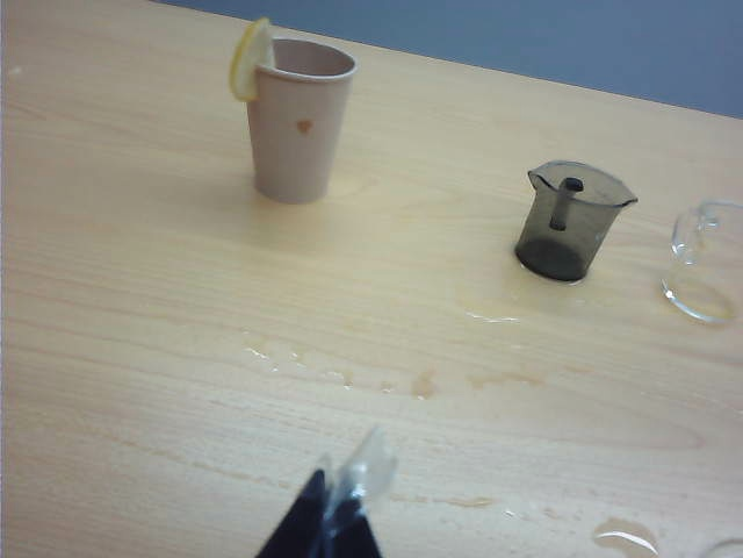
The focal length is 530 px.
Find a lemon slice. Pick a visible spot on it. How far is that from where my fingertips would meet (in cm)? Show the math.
Where the fingertips would meet: pixel (329, 491), depth: about 9.5 cm
Lemon slice: pixel (253, 51), depth: about 30.6 cm
Ahead = object depth - fingertip depth = 30.6 - 9.5 = 21.1 cm
Right of the fingertips: about -6.4 cm
Down from the fingertips: about -17.0 cm
Distance = sqrt(ahead^2 + right^2 + down^2) = sqrt(21.1^2 + (-6.4)^2 + (-17.0)^2) = 27.8 cm
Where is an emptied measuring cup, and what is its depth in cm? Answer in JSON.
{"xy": [578, 200], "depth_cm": 31.6}
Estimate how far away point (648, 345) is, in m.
0.32
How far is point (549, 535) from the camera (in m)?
0.21
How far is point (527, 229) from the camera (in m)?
0.35
